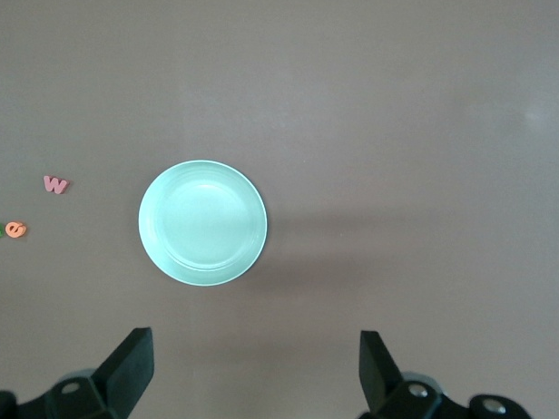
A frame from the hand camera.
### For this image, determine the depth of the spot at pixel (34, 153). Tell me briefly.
Depth: 555 mm.

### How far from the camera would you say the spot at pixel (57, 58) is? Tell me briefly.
About 535 mm.

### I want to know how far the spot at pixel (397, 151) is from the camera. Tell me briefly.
Maybe 554 mm.

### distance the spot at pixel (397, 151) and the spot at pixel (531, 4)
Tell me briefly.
Straight line: 294 mm.

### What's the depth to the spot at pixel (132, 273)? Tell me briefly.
Maybe 582 mm.

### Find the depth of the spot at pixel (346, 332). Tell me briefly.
Somewhere near 595 mm.

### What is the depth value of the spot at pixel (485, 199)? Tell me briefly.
Around 564 mm.

